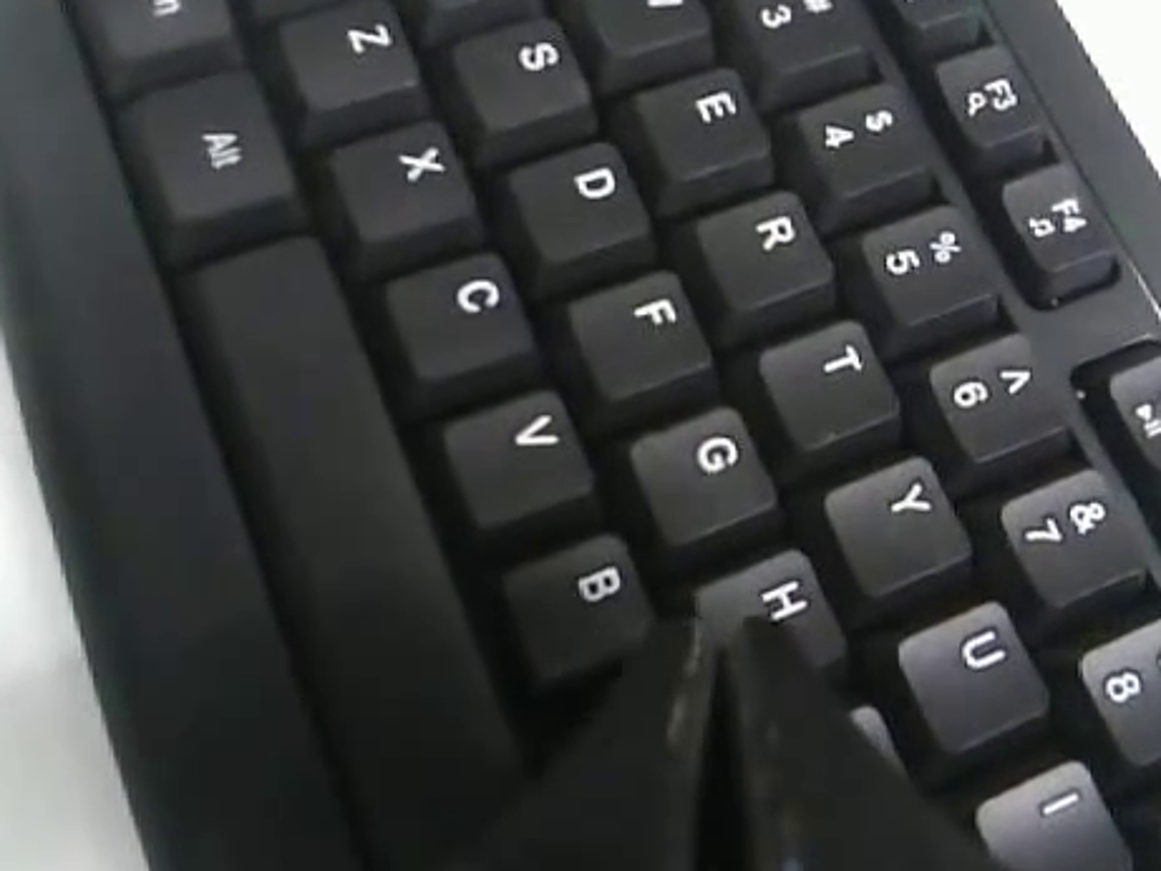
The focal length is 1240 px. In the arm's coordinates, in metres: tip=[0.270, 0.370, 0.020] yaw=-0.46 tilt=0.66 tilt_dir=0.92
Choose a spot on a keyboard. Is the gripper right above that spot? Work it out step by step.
Keyboard: pixel (515, 268)
Spot straight below the gripper: (695, 775)
Offset right in the image: about -0.023 m
Offset up in the image: about 0.059 m
Image right, in the arm's axes = (cos(yaw), sin(yaw)) = (cos(-0.46), sin(-0.46)) = (0.896, -0.444)
Image up, in the arm's axes = (-sin(yaw), cos(yaw)) = (0.444, 0.896)
Move = offset right * image right + offset up * image up = -0.023 * (0.896, -0.444) + 0.059 * (0.444, 0.896) = (0.006, 0.063) m
Goal = tip + move = (0.270, 0.370) + (0.006, 0.063) = (0.276, 0.433) m
Length of the move = sqrt(0.006^2 + 0.063^2) = 0.063 m
Lined up (within 0.02 m)? 0.063 >= 0.02, so no
